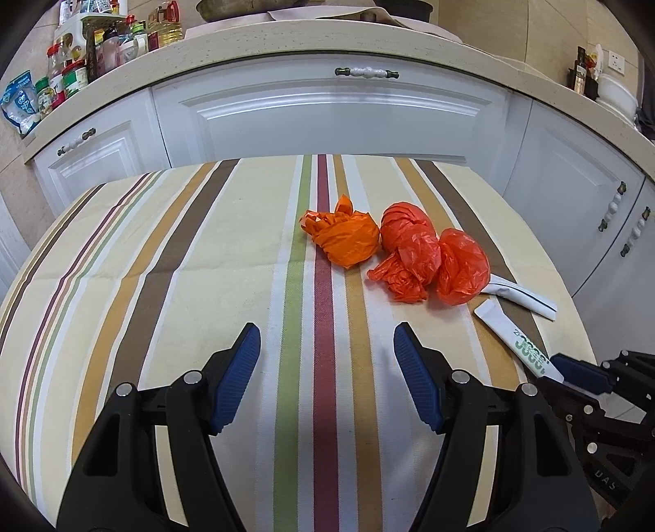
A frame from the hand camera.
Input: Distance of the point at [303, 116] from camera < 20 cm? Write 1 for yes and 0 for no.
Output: 0
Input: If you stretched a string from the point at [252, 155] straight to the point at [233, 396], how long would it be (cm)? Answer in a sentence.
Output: I get 45.6 cm.
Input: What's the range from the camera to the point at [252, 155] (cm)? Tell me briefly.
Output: Roughly 44.0 cm.
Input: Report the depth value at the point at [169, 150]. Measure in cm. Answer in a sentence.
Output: The camera is 38.7 cm from the point at [169, 150].
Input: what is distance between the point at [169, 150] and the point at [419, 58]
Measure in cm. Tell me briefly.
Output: Close to 50.9 cm.
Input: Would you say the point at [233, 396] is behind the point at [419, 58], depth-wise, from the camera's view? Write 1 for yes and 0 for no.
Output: 0
